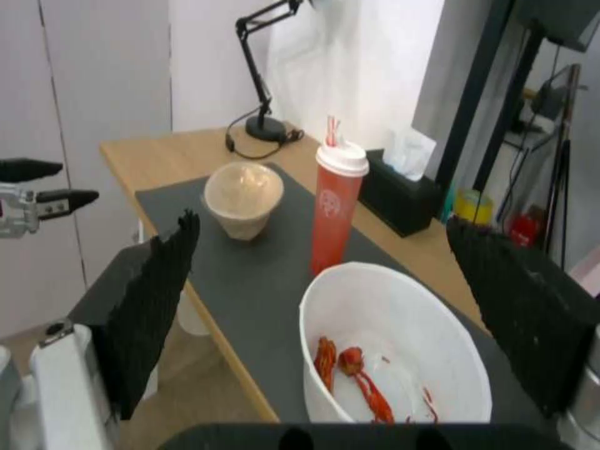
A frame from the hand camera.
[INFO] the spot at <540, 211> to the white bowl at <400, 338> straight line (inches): 111.9
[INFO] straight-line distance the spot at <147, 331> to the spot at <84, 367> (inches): 0.9
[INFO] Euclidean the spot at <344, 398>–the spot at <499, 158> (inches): 65.3
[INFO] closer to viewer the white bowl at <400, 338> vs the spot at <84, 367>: spot at <84, 367>
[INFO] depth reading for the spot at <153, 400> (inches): 43.9
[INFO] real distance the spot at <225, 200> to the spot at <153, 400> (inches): 31.9
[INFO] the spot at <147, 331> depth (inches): 3.3
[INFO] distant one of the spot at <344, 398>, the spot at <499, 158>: spot at <499, 158>
